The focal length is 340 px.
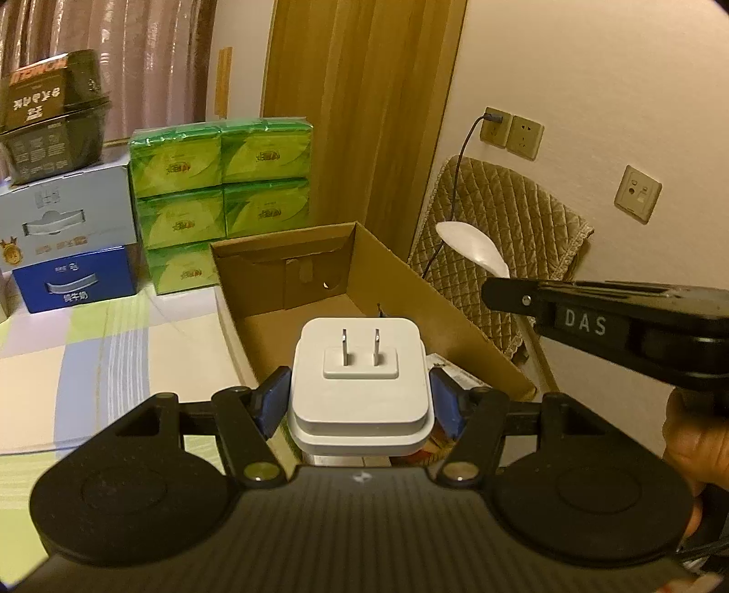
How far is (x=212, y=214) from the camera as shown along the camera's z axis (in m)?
0.449

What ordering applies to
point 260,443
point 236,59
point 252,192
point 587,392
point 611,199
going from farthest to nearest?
point 236,59
point 587,392
point 611,199
point 252,192
point 260,443

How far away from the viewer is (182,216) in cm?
42.8

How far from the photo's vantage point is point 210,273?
0.500 meters

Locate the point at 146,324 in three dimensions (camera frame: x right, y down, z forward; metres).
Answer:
(-0.313, 0.048, 0.420)

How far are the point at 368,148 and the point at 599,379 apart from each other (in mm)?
771

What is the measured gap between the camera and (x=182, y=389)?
35.5cm

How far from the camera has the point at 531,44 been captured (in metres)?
0.551

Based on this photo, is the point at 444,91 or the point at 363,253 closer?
the point at 363,253

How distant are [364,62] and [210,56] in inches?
30.76

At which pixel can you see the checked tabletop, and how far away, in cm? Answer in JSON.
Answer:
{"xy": [114, 337], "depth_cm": 38.6}

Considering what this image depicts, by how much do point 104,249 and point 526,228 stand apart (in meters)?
0.782

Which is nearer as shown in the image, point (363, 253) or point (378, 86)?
point (363, 253)

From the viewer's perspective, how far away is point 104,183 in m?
0.347

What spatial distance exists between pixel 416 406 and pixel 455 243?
0.116 m

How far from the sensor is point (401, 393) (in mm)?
125

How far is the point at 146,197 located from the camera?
1.263 feet

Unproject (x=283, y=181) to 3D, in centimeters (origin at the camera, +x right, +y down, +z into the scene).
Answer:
(-11.5, -16.1, 47.2)
